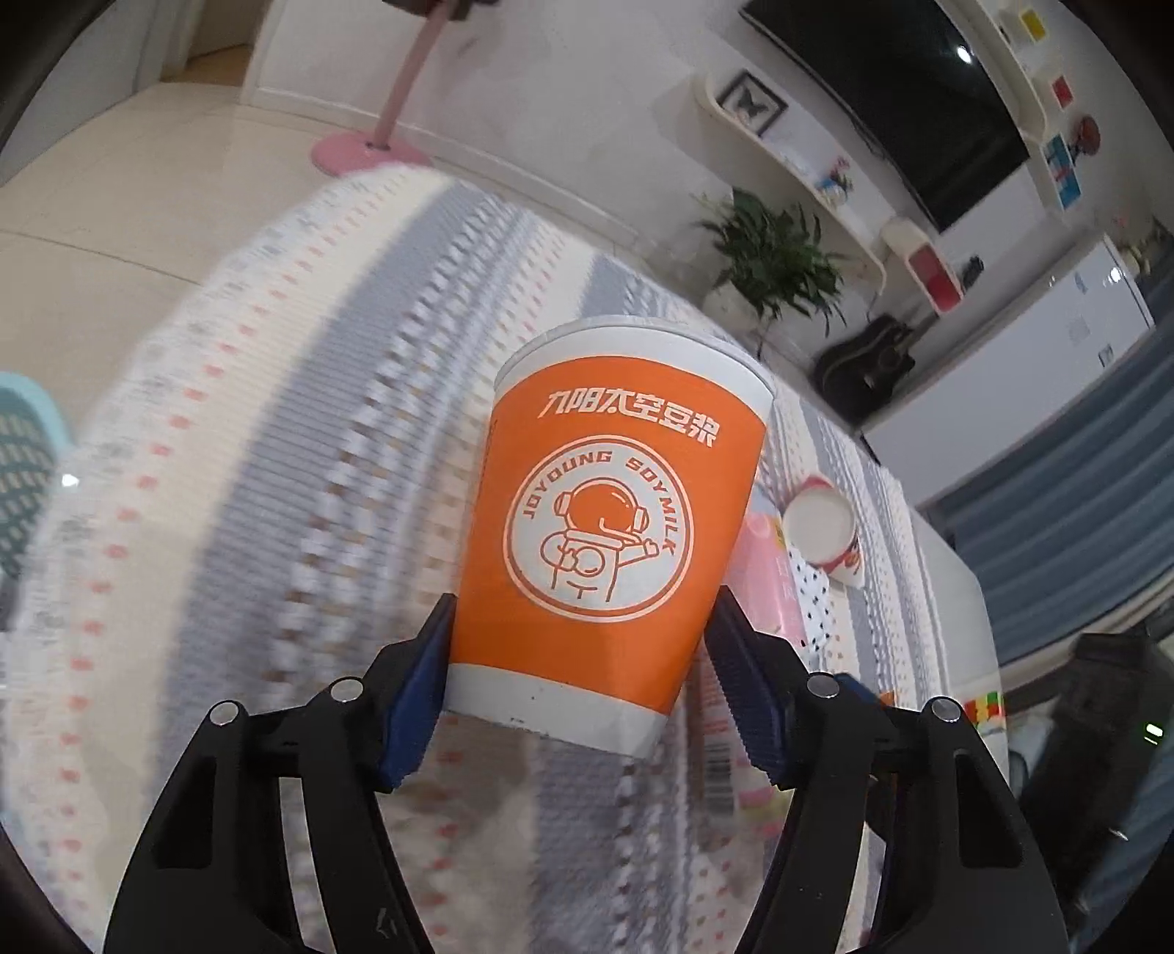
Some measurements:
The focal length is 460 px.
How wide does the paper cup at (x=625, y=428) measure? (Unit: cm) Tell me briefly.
The paper cup at (x=625, y=428) is roughly 6.0 centimeters across.
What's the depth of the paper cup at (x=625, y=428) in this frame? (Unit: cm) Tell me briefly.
The depth of the paper cup at (x=625, y=428) is 9.5 centimeters.
